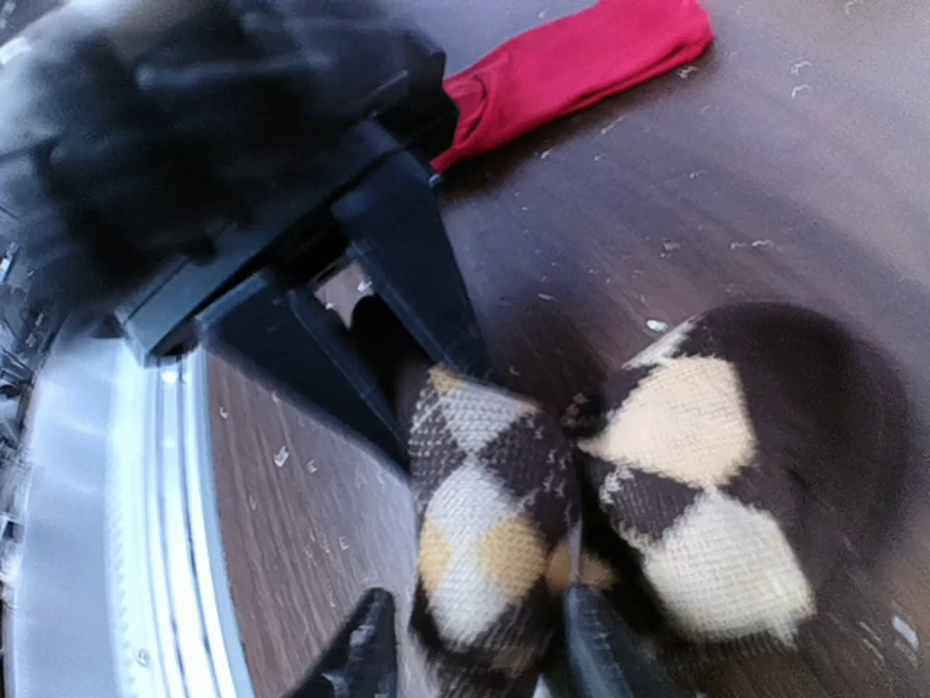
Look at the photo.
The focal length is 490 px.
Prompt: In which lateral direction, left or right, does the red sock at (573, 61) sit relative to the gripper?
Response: Right!

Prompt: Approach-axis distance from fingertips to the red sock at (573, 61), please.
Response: Close to 170 mm.

